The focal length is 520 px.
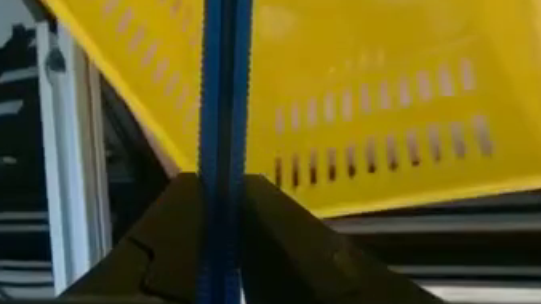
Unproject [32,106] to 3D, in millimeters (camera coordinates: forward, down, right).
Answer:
(348, -32, -170)

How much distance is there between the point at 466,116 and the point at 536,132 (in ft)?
0.07

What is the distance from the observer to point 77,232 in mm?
214

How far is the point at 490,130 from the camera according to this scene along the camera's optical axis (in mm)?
170

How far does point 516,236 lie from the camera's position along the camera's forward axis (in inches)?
9.60

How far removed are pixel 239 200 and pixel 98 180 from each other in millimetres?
146

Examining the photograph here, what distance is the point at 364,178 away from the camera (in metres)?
0.18

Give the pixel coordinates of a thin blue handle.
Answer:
[221, 69]

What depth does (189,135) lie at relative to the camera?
0.17 metres

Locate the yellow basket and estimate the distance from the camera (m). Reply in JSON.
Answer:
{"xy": [312, 5], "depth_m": 0.185}

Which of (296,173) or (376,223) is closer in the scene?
(296,173)

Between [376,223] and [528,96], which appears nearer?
[528,96]

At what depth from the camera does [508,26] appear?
0.494 ft

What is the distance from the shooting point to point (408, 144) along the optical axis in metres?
0.18

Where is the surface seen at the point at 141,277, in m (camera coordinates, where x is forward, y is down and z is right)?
(0.062, 0.015, -0.016)

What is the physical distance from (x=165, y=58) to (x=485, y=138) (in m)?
0.10

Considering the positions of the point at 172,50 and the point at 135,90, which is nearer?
the point at 135,90

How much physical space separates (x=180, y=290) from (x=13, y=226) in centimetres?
28.8

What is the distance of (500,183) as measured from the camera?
6.41 inches
